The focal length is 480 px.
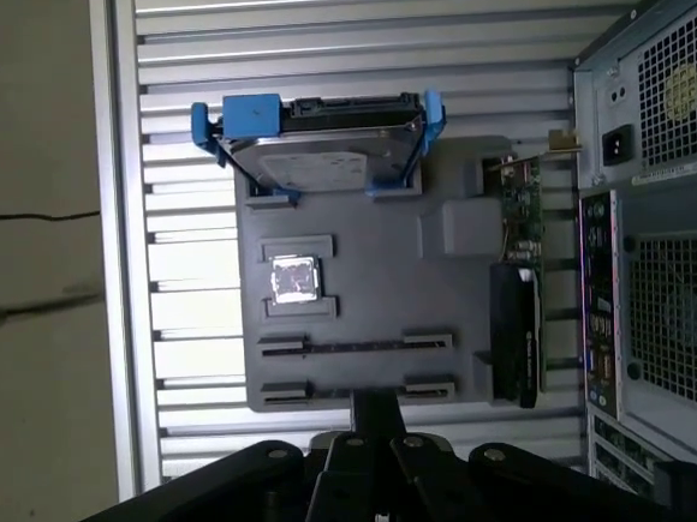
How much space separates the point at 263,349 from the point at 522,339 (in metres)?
0.18

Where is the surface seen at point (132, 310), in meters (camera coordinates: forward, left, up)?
(0.377, 0.173, -0.040)

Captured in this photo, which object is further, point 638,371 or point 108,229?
point 108,229

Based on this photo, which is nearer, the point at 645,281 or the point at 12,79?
the point at 645,281

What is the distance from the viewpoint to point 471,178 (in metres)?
0.34

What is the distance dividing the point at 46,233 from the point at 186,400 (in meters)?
1.04

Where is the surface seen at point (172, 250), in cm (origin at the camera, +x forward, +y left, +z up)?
(37.5, 14.0, 0.9)

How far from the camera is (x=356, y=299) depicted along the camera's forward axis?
367mm

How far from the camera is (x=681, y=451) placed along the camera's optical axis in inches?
10.30

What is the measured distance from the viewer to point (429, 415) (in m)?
0.38

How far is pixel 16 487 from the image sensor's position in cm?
121.7

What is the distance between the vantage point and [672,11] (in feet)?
0.87

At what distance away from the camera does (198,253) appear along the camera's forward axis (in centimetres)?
37.5

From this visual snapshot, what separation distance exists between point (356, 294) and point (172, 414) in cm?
17.8

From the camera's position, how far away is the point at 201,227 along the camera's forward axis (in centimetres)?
37.4

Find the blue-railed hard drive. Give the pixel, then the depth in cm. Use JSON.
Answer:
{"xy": [317, 161], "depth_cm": 26.5}

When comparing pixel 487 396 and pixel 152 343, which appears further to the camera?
pixel 152 343

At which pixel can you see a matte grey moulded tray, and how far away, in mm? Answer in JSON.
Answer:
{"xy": [364, 269], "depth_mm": 367}

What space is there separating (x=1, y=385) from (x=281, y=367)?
3.970ft
